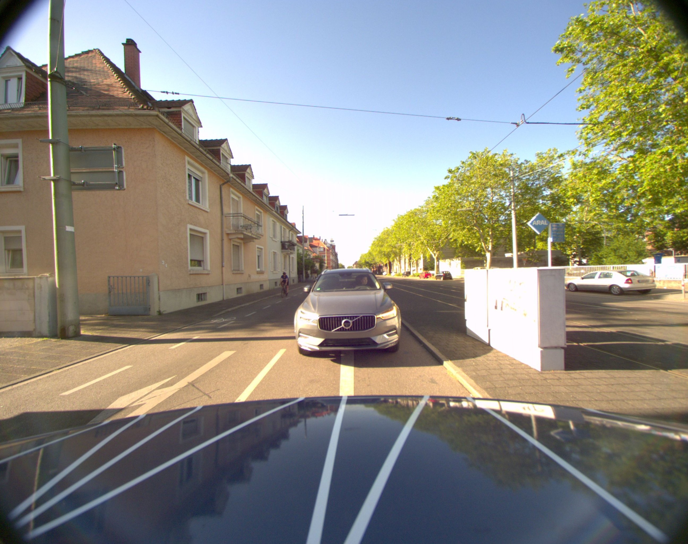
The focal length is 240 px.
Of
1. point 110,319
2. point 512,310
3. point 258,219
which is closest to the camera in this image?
point 512,310

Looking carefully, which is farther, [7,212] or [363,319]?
[7,212]

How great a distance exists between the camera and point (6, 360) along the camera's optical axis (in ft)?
15.9

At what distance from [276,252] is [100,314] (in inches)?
641

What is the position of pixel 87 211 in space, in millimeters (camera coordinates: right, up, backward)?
(-9768, 2397, -9159)

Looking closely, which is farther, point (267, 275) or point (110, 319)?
point (267, 275)

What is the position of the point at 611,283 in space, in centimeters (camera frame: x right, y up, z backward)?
(1537, -52, -1395)

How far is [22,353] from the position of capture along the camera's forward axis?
520 cm

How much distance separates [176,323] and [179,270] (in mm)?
2897

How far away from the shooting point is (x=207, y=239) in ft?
41.2

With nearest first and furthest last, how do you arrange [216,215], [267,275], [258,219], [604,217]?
[216,215] → [258,219] → [267,275] → [604,217]

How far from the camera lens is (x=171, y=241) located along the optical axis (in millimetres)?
10016

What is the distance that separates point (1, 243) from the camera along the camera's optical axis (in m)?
9.41

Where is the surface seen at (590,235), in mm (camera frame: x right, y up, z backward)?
(43819, 6979, -43177)

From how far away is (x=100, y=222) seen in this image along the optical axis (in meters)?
9.19

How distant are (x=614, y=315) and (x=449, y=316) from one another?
4873 millimetres

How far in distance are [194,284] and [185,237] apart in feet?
7.33

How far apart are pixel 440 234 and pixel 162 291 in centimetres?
3445

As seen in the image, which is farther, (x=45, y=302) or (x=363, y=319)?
(x=45, y=302)

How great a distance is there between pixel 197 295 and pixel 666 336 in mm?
15409

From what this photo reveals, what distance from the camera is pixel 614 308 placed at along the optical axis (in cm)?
886

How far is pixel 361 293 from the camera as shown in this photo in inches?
233

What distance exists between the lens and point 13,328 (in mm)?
5801
